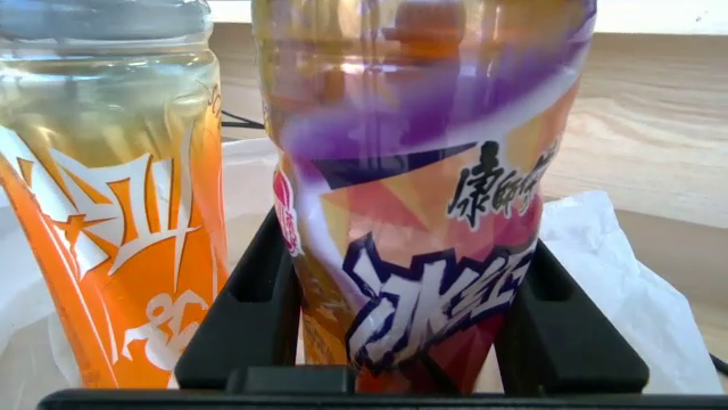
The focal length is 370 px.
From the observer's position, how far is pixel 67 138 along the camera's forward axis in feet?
0.29

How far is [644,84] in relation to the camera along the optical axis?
12.14 inches

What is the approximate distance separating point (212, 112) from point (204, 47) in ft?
0.06

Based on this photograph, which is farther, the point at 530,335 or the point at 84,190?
the point at 84,190

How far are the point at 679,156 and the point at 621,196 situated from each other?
0.06 m

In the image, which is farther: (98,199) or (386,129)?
(98,199)

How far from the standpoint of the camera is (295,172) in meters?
0.07

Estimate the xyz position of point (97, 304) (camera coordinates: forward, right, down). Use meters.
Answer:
(0.117, -0.085, 0.031)

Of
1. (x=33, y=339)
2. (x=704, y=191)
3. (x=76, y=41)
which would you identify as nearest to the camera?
(x=76, y=41)

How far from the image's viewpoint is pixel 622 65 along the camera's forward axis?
0.31m

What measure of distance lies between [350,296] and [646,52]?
0.35 metres

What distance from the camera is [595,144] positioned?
13.51 inches

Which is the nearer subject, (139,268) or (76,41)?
(76,41)

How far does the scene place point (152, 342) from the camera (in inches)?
4.88

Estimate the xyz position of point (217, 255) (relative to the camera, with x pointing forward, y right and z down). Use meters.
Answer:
(0.135, -0.053, 0.018)

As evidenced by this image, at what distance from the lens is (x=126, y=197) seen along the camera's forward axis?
103 mm

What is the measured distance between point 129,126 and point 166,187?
2.0cm

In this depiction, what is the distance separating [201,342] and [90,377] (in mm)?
99

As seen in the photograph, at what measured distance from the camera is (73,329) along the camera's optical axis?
0.12 m

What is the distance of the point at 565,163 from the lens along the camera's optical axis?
0.36 metres

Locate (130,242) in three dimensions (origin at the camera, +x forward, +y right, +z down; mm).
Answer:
(109, -69, 10)

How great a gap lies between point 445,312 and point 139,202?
0.09 metres

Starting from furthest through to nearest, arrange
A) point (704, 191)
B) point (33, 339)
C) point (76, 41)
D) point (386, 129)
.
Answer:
point (704, 191)
point (33, 339)
point (76, 41)
point (386, 129)
